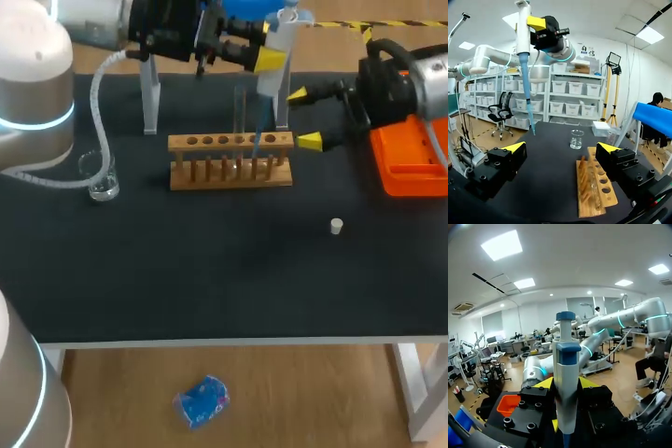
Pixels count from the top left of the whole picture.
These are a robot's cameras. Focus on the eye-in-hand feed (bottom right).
Report the point-to-point distance between the pipette at (565, 382) and the spot at pixel (646, 374). Answer in meters.
2.43 metres.
So how far away from us is the spot at pixel (491, 338) in this picture, in meters?
4.72 metres.
Which is further into the scene, the spot at pixel (610, 382) or the spot at pixel (529, 271)?
The spot at pixel (529, 271).
The pipette at (565, 382) — depth, in meters?
0.09 metres.
